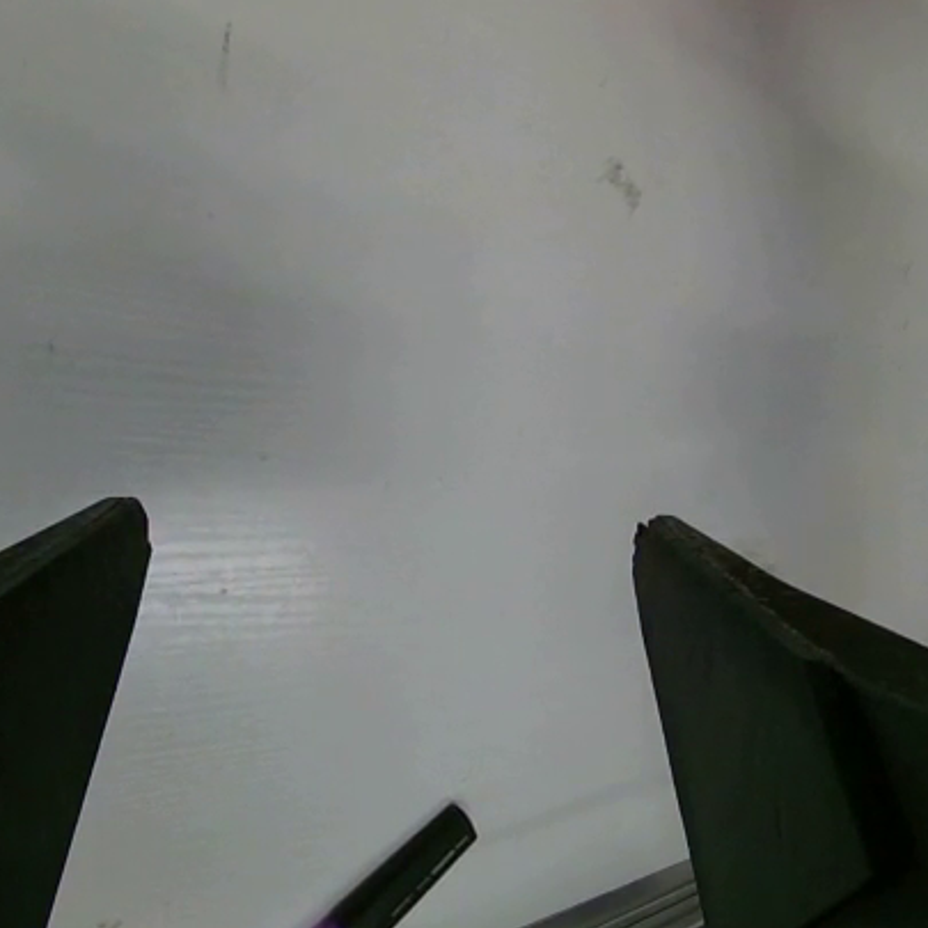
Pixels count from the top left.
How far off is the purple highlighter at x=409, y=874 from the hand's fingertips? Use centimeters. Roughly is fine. about 31 centimeters
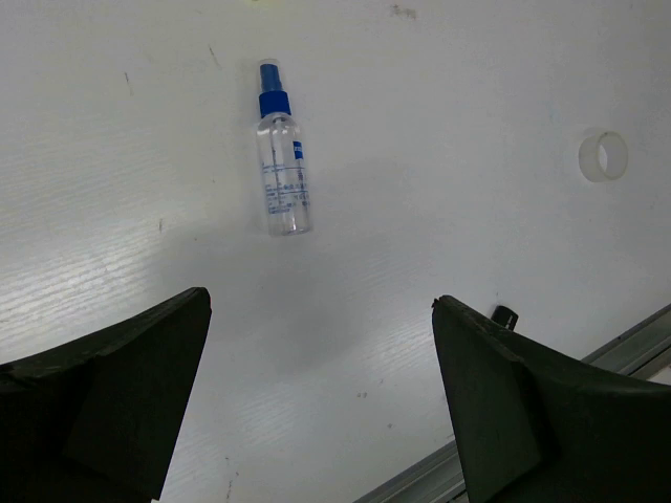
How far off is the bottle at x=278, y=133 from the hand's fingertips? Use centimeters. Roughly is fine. about 19 centimeters
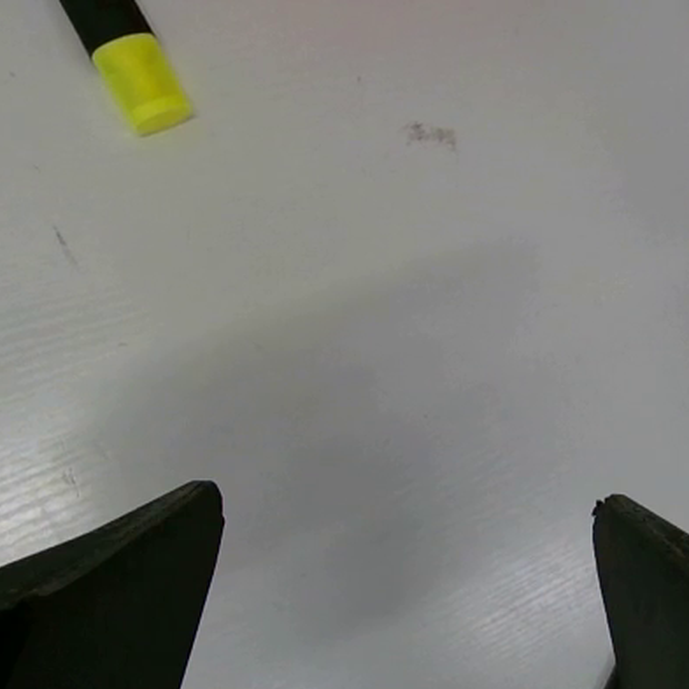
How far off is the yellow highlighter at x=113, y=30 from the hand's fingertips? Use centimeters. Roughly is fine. about 24 centimeters
